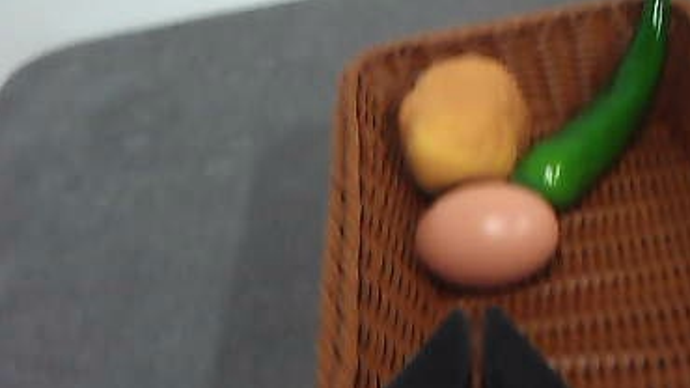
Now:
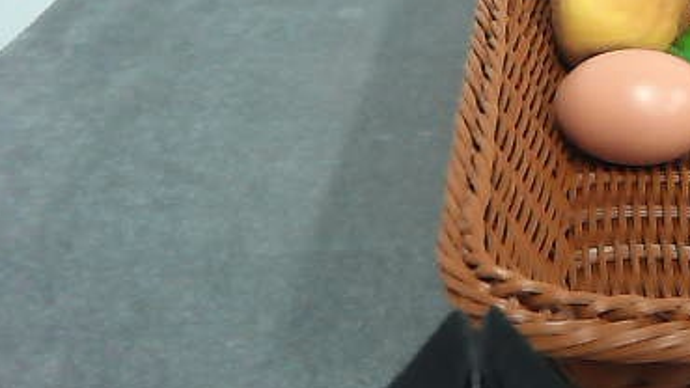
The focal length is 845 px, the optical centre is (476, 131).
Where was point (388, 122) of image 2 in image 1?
[267, 278]
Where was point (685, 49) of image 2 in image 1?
[526, 171]
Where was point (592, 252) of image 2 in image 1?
hidden
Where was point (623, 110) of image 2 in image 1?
[476, 243]
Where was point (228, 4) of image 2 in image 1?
[94, 177]
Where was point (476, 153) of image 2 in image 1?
[340, 320]
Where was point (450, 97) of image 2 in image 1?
[323, 242]
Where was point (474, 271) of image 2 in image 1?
out of view
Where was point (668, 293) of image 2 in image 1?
out of view
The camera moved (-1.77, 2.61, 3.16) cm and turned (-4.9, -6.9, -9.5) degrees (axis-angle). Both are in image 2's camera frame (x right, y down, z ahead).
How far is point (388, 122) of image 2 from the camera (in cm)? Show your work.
Same point in image 1: (267, 278)
Lens distortion: small
Without the rotation = (267, 278) rotated by (4.9, 6.9, 9.5) degrees = (359, 175)
Parallax in y = 175 - 122 = 53 px
Pixels from centre = 175 - 131 = 44 px
Depth = (focal length · move down - pixels from centre · move ahead) / parallax = (845 · 2.61 - 44 · 3.16) / 53 = (2205.45 - 139.04) / 53 = 2066.41 / 53 = 39.0 cm
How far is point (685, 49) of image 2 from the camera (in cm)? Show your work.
Same point in image 1: (526, 171)
Lens distortion: small
Without the rotation = (526, 171) rotated by (4.9, 6.9, 9.5) degrees = (627, 115)
Parallax in y = 115 - 49 = 66 px
Pixels from centre = 115 - 131 = -16 px
Depth = (focal length · move down - pixels from centre · move ahead) / parallax = (845 · 2.61 - (-16) · 3.16) / 66 = (2205.45 - (-50.56)) / 66 = 2256.01 / 66 = 34.2 cm
